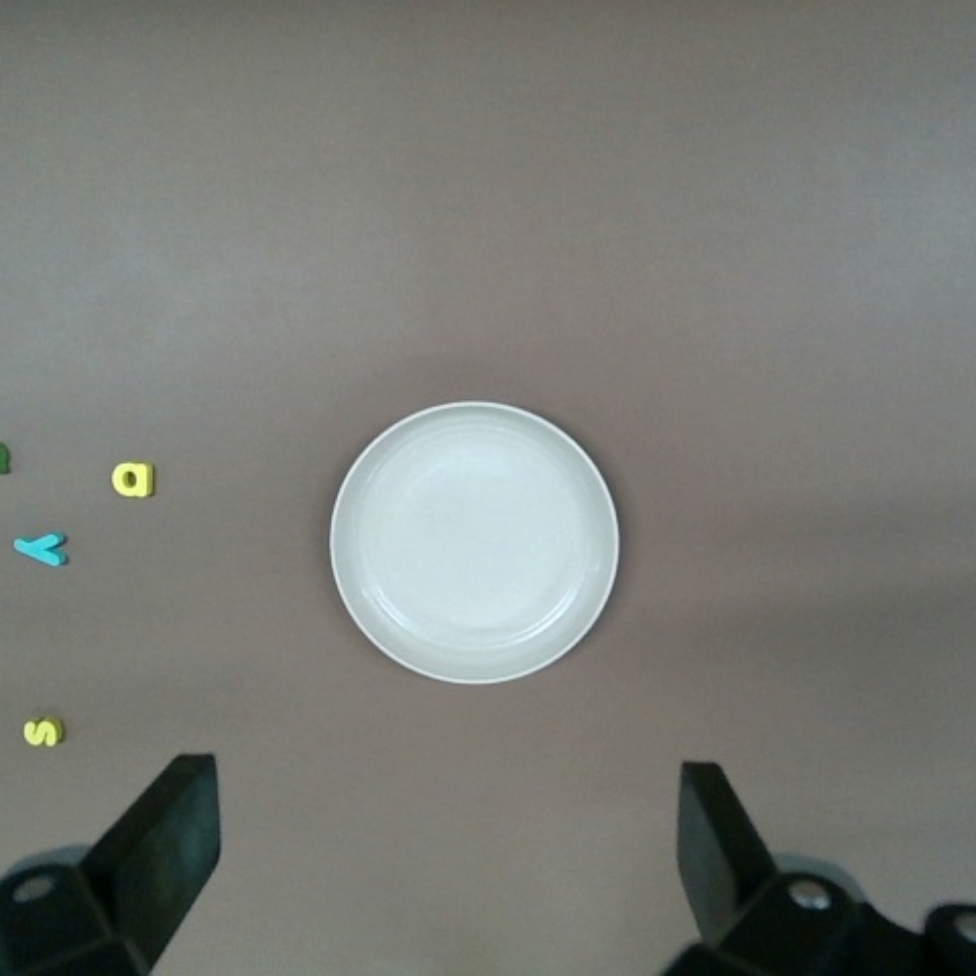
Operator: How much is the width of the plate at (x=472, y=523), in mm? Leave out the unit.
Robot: 199
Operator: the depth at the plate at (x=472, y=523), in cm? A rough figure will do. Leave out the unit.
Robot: 56
